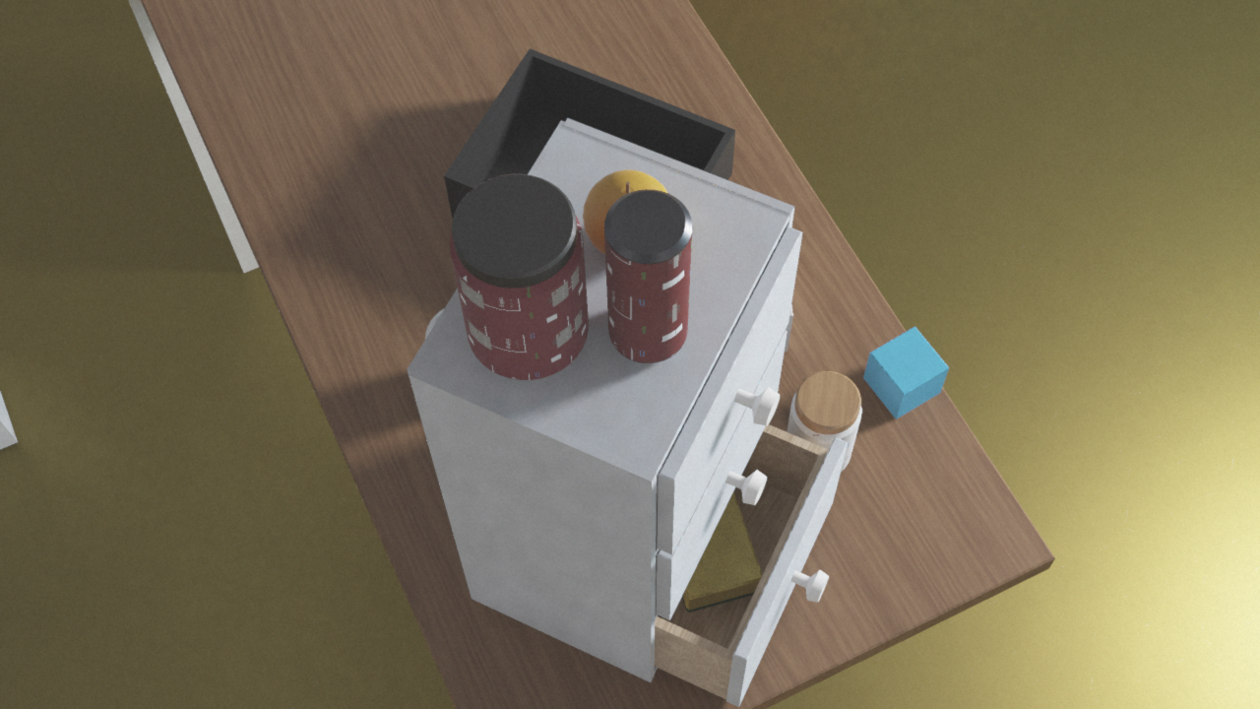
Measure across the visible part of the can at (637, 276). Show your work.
True size ≈ 5.1 cm
Endpoints: (606, 276), (689, 276)
Apparent size = 689 - 606 = 83 px
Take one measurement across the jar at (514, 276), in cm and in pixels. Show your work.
True size ≈ 7.9 cm
Endpoints: (456, 281), (584, 272)
Apparent size = √((584 - 456)² + (281 - 272)²) = 128 px
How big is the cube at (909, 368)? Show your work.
True size ≈ 6.6 cm
Endpoints: (877, 394), (933, 350)
Apparent size = √((933 - 877)² + (394 - 350)²) = 71 px
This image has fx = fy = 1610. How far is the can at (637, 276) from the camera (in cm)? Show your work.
Depth = focal length × true size / apparent size = 1610 × 5.1 / 83 = 98.9 cm
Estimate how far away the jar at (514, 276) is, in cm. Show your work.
Depth = focal length × true size / apparent size = 1610 × 7.9 / 128 = 99.4 cm
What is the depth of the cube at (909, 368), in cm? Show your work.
Depth = focal length × true size / apparent size = 1610 × 6.6 / 71 = 149.7 cm
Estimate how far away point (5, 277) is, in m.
2.678
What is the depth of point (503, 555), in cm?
129.8
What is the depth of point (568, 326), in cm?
102.0
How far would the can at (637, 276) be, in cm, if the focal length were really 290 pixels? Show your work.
Depth = focal length × true size / apparent size = 290 × 5.1 / 83 = 17.8 cm
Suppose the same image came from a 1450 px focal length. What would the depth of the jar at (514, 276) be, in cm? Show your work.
Depth = focal length × true size / apparent size = 1450 × 7.9 / 128 = 89.5 cm
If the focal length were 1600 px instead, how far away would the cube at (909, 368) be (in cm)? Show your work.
Depth = focal length × true size / apparent size = 1600 × 6.6 / 71 = 148.7 cm
